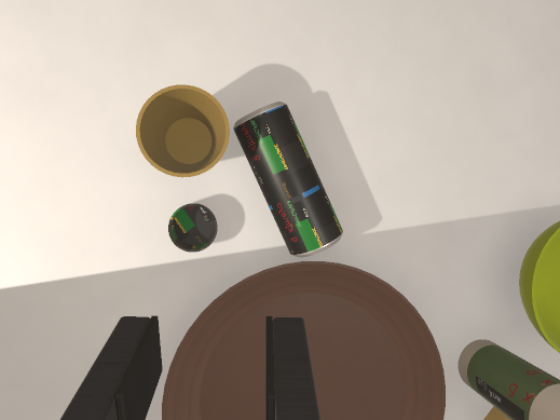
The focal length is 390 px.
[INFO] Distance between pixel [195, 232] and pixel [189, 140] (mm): 87
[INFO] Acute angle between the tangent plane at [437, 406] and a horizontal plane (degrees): 31
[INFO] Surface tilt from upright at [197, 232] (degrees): 90
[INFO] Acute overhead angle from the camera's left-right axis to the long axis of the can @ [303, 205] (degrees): 65
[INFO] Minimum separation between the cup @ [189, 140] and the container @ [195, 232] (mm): 29
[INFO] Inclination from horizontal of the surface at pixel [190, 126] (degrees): 0
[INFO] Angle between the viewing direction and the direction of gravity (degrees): 11
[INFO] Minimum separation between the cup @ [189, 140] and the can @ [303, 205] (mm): 13
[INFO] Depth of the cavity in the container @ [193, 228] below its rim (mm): 23
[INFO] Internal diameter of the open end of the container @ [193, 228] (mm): 40
